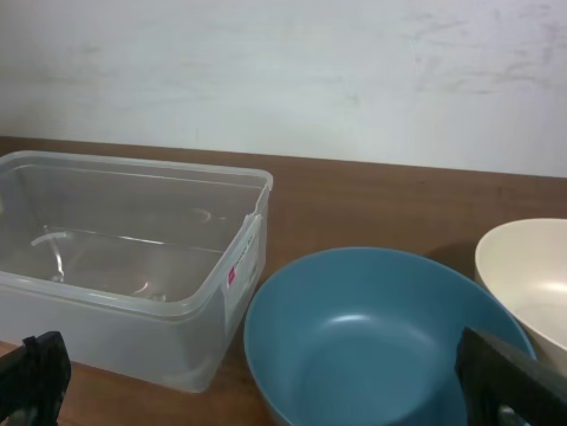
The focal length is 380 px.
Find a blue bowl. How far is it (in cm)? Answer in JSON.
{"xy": [363, 312], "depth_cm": 31.2}
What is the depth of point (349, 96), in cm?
56.7
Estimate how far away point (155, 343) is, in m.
0.24
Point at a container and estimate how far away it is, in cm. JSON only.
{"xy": [116, 256], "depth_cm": 42.3}
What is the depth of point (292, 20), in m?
0.54
